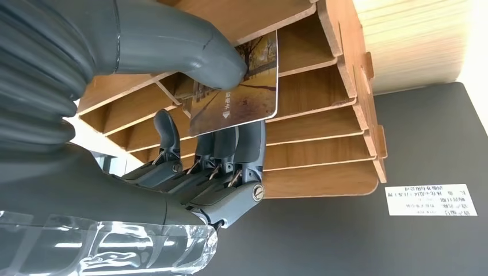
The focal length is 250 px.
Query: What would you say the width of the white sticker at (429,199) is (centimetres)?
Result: Approximately 2.9 centimetres.
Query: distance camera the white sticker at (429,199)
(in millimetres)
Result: The depth is 231 millimetres.
